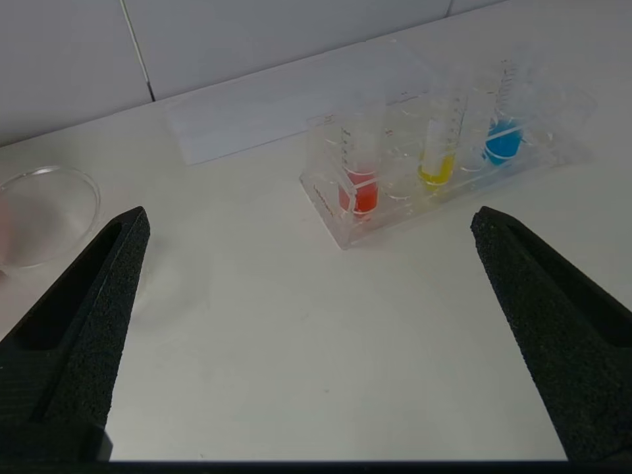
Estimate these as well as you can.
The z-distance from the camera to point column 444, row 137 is 341mm.
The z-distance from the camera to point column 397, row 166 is 396mm.
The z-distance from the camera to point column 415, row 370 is 320mm.
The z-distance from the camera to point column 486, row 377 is 321mm.
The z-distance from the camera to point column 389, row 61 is 510mm.
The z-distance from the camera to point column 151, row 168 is 410mm.
